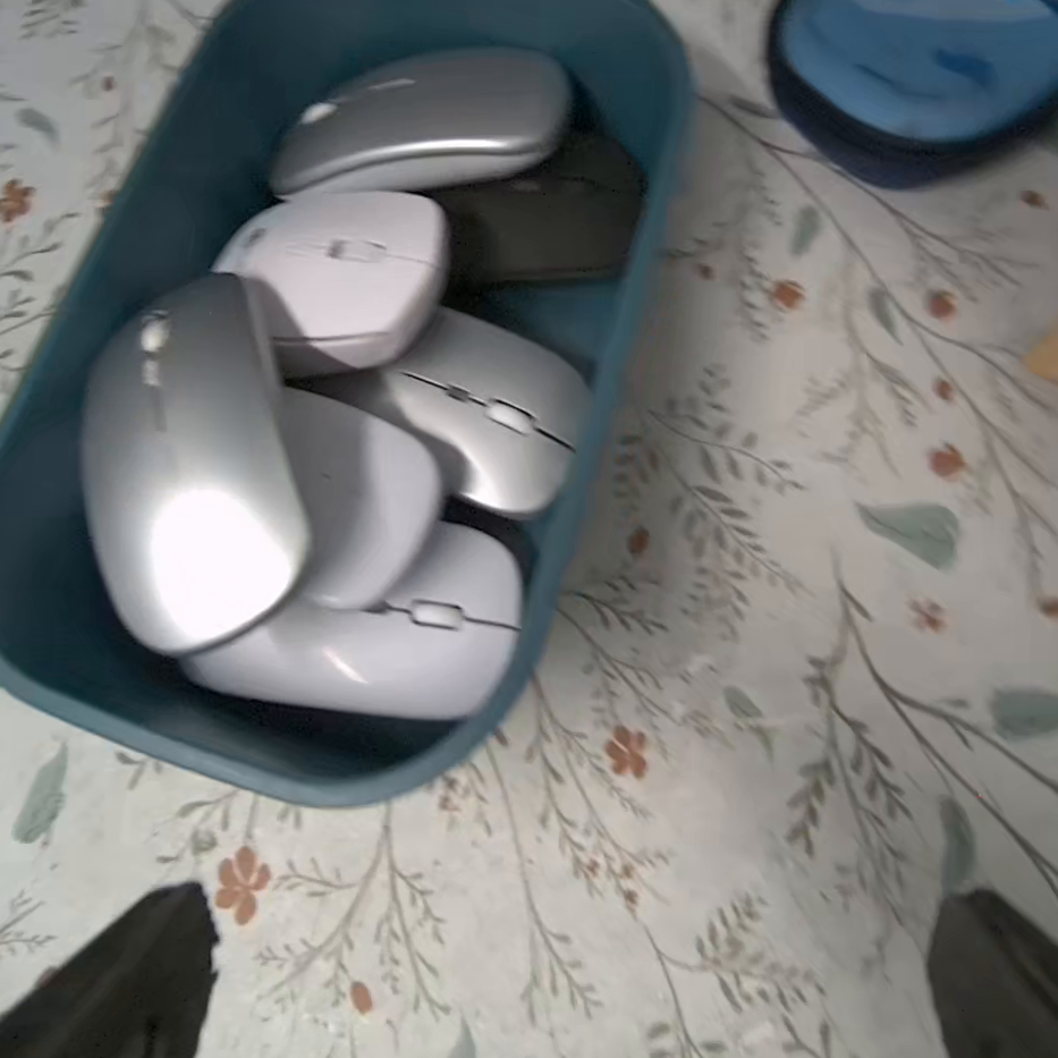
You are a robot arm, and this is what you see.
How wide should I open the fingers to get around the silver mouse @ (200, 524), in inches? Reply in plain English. The width of the silver mouse @ (200, 524) is 2.3 inches.
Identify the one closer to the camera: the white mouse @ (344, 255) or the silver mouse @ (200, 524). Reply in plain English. Looking at the white mouse @ (344, 255) and the silver mouse @ (200, 524), the camera sits closer to the silver mouse.
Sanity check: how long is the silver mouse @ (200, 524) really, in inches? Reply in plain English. The true length of the silver mouse @ (200, 524), not its pixel size, is 3.9 inches.
